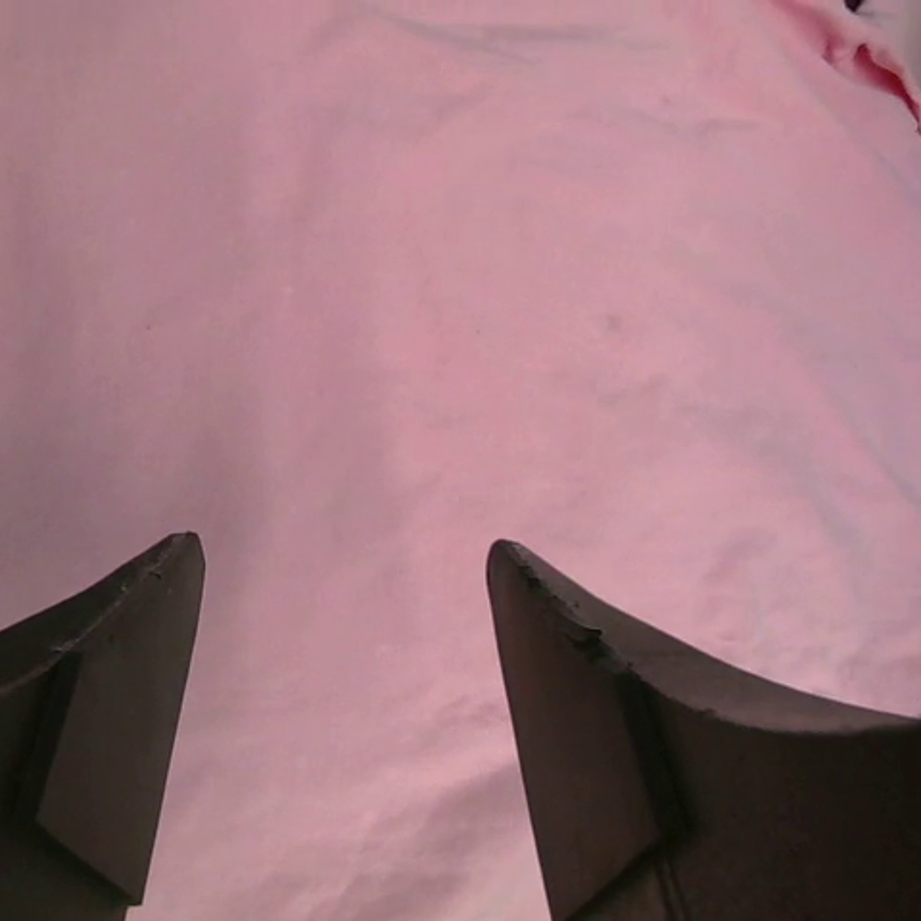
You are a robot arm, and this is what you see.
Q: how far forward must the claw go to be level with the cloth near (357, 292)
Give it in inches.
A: 4.5 inches
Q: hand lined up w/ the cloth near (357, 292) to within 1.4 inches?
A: Yes
